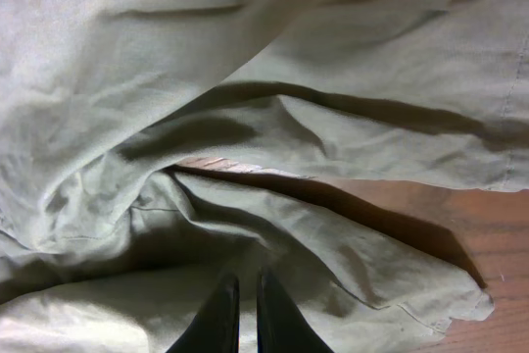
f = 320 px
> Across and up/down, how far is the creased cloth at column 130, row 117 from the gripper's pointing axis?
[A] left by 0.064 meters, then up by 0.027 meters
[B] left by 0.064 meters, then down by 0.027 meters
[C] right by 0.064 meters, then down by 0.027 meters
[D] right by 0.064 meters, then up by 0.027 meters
[A] left by 0.064 meters, then up by 0.027 meters
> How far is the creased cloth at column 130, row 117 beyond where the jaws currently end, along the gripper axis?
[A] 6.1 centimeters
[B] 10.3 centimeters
[B] 10.3 centimeters
